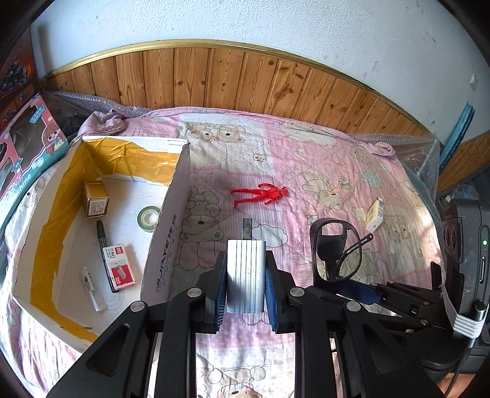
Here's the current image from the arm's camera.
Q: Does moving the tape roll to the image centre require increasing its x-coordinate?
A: yes
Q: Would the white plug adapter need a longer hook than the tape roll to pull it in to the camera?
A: no
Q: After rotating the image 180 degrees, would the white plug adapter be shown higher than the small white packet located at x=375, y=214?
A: yes
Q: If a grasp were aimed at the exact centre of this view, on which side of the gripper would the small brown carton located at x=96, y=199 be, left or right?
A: left
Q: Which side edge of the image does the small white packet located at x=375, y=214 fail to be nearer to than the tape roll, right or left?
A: left
